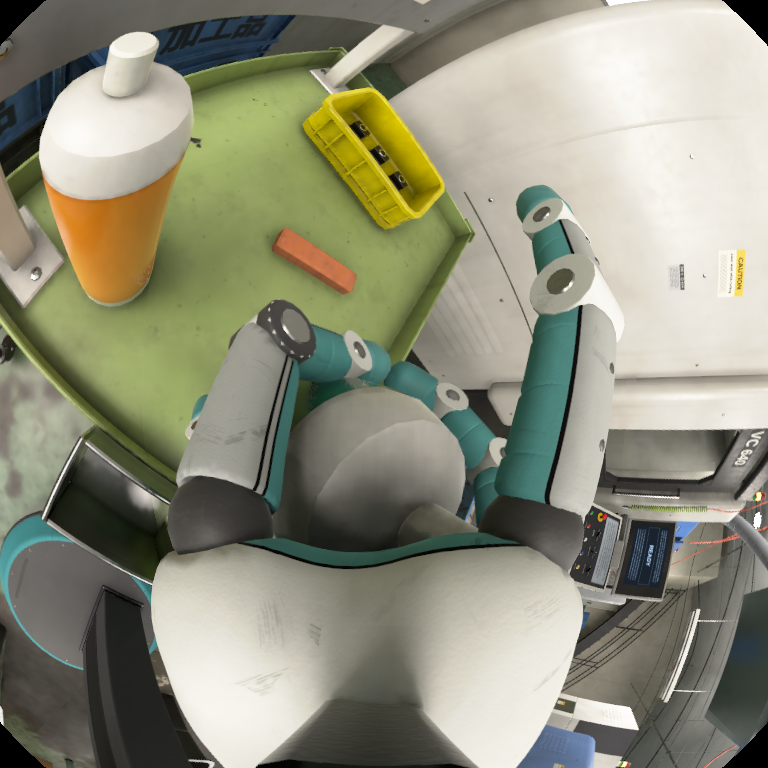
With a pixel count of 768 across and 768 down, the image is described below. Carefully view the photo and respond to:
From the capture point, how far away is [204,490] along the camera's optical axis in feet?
0.130

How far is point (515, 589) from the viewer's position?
0.091ft

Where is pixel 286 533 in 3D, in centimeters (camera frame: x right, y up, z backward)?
(-2.5, -3.8, -7.0)

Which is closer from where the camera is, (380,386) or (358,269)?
(380,386)

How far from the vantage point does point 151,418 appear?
0.196 m

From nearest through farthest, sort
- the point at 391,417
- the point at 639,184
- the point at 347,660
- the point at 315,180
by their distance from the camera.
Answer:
1. the point at 347,660
2. the point at 391,417
3. the point at 315,180
4. the point at 639,184

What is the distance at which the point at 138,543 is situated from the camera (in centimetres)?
16.3

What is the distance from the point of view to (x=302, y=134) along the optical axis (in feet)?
0.948

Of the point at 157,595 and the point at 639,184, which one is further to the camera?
the point at 639,184

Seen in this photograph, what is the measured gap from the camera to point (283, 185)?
278 mm

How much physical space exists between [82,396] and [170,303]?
10.6 centimetres

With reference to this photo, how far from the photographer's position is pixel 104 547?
0.391 ft

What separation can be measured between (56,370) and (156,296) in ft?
0.344

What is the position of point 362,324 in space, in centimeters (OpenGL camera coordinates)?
(-2.5, 7.0, -35.8)

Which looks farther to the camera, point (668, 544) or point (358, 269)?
point (668, 544)

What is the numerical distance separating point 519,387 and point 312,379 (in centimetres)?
132.3

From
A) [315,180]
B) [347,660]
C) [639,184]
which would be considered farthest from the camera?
[639,184]

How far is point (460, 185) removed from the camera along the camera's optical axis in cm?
72.6

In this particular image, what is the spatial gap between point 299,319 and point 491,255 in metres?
0.955

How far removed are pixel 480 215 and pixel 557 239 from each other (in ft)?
2.891

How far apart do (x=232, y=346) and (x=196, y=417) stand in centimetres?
9.9

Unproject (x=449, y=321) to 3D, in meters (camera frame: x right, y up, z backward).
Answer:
(0.262, 0.250, -1.199)

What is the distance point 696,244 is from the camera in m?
0.454
